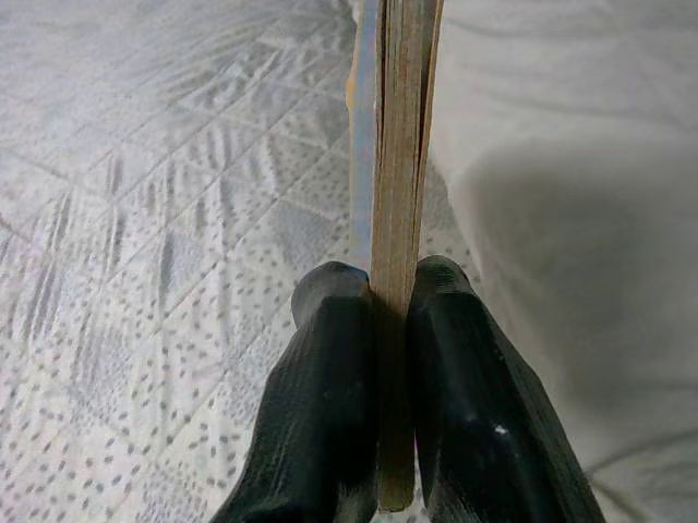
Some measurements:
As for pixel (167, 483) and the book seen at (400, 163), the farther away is pixel (167, 483).
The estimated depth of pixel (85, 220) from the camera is 0.578 m.
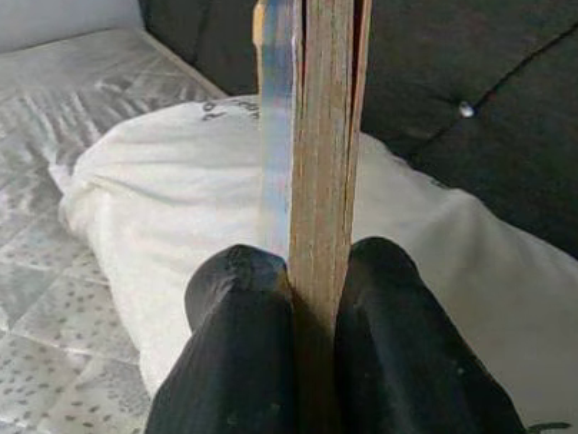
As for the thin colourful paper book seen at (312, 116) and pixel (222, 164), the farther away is pixel (222, 164).
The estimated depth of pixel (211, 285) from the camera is 0.083 m.
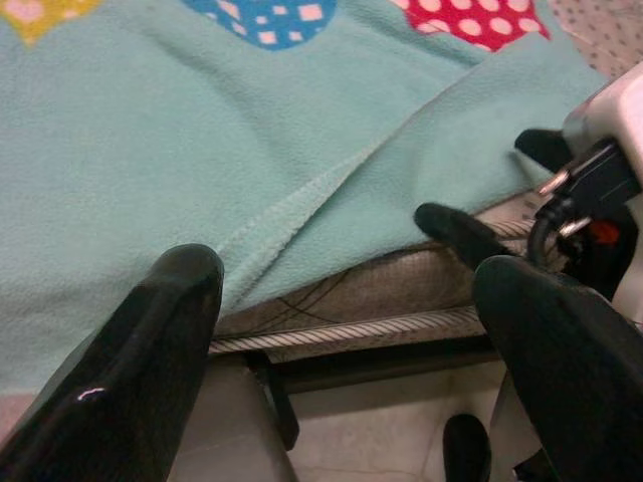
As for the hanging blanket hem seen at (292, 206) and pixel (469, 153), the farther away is pixel (469, 153).
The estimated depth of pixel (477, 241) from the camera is 0.187 m.
